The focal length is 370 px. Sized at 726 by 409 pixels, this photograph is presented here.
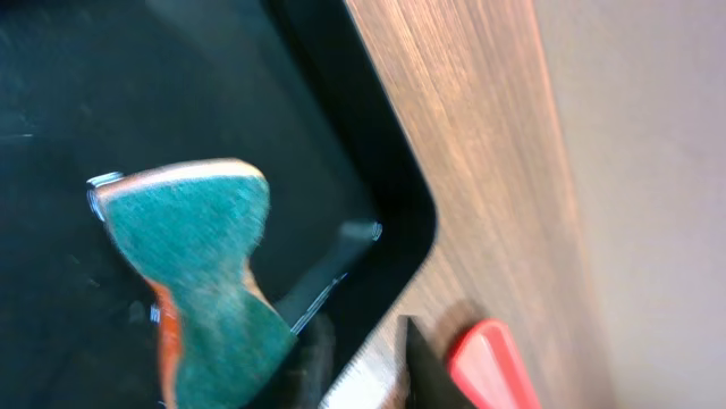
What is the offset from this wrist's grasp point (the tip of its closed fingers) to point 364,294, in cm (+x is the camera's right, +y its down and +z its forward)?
(0.1, 1.3, 9.9)

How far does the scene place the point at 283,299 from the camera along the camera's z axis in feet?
0.611

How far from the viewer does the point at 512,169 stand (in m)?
0.340

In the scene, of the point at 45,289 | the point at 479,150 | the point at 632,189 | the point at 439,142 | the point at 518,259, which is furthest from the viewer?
the point at 632,189

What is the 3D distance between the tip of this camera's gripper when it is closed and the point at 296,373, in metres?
0.032

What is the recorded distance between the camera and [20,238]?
12.0 cm

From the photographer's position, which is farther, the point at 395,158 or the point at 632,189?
the point at 632,189

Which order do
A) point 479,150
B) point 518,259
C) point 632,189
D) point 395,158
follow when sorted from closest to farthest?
point 395,158
point 479,150
point 518,259
point 632,189

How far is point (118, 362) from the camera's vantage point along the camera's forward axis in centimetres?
14.1

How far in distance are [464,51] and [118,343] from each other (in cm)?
27.8

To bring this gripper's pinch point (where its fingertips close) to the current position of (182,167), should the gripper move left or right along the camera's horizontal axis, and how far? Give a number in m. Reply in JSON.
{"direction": "left", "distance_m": 0.074}

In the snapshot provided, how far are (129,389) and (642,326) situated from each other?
642 millimetres

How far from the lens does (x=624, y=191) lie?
0.411 m

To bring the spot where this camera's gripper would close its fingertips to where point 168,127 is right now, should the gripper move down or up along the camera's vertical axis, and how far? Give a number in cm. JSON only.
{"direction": "up", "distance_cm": 6.5}

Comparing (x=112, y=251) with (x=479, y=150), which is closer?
(x=112, y=251)

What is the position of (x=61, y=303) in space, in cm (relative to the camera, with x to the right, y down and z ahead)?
(-10.7, 3.5, 12.9)

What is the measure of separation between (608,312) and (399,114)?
52.4cm

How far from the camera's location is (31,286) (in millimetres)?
123

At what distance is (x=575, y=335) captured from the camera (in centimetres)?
49.0

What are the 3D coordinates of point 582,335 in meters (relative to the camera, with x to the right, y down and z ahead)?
(0.304, 0.180, 0.507)

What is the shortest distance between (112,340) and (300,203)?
96 mm

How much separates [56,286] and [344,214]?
12.8 cm

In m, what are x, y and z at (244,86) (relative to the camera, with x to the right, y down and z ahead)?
(-0.054, -0.054, 0.166)

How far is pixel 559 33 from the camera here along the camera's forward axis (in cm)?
34.6

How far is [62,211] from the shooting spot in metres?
0.127

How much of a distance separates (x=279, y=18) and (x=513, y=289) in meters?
0.315

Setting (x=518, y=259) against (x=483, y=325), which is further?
(x=518, y=259)
